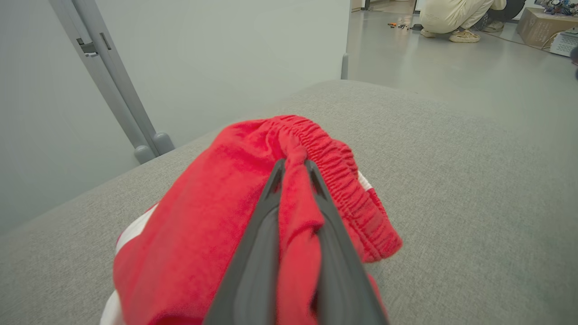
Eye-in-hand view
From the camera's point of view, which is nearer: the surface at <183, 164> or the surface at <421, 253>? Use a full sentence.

Between the surface at <183, 164> and the surface at <421, 253>, the one closer to the camera is the surface at <421, 253>.

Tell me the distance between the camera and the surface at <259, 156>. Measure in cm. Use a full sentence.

In this image, the depth of the surface at <259, 156> is roughly 10.2 cm.

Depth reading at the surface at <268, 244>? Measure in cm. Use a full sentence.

Seen from the camera, the surface at <268, 244> lies at a depth of 6.2 cm.

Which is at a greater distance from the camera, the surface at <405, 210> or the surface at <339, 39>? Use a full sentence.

When the surface at <405, 210> and the surface at <339, 39> are compared by camera distance, the farther is the surface at <339, 39>.

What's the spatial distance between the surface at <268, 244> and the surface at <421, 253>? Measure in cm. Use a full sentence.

Taking depth into account, the surface at <268, 244> and the surface at <421, 253> are 18.3 cm apart.

